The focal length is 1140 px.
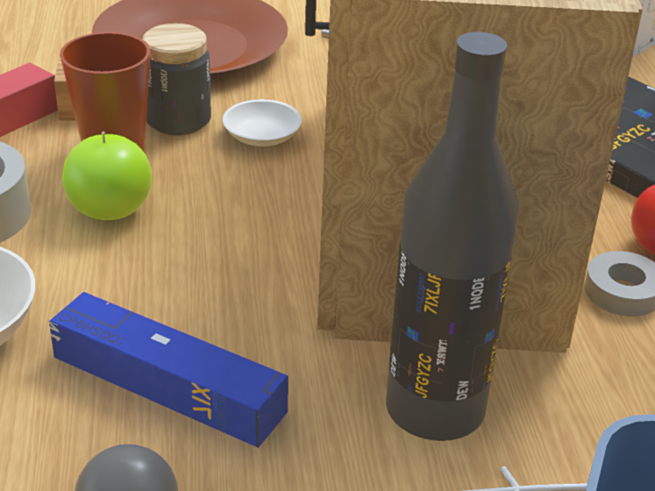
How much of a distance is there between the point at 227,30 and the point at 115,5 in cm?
13.4

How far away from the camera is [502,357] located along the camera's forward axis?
910mm

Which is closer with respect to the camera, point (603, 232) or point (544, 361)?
point (544, 361)

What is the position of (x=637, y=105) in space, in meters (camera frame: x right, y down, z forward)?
(0.323, -0.146, 1.193)

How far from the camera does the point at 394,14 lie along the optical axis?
74.9cm

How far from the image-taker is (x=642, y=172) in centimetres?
108.9

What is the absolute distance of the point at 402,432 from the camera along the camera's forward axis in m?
0.840

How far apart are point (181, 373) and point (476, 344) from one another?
21.3 centimetres

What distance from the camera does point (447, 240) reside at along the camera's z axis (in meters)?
0.728

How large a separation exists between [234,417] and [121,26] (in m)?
0.655

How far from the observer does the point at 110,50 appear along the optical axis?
110.1 cm

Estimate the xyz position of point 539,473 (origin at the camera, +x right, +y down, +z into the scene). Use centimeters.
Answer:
(15.1, 16.2, 81.3)

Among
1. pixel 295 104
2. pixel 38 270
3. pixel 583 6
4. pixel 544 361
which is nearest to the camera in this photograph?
pixel 583 6

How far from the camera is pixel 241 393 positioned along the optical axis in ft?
2.662

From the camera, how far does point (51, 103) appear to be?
1180 mm

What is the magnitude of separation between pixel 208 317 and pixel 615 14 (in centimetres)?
40.3

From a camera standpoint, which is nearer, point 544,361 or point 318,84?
point 544,361
